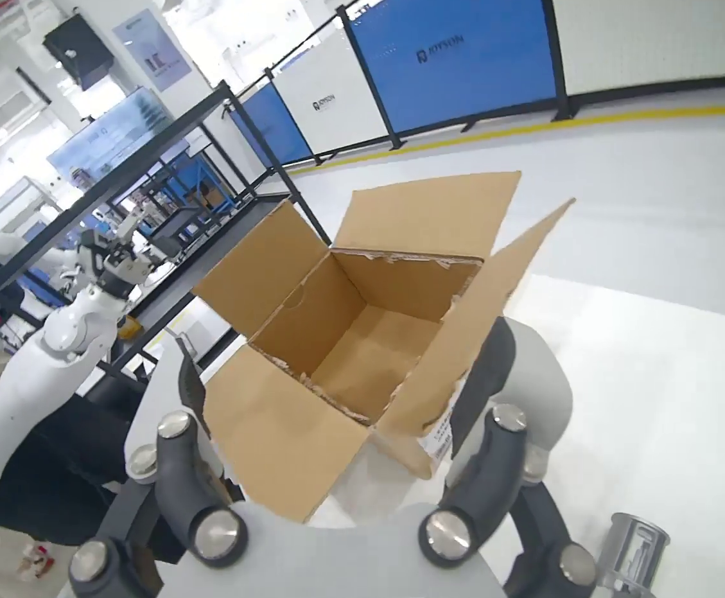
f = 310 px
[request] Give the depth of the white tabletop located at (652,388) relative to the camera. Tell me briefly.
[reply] 33.7 centimeters from the camera.
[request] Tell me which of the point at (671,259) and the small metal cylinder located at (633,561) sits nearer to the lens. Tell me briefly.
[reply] The small metal cylinder located at (633,561), I think.
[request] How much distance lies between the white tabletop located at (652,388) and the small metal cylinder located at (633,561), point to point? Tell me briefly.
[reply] That's roughly 18.5 centimeters.
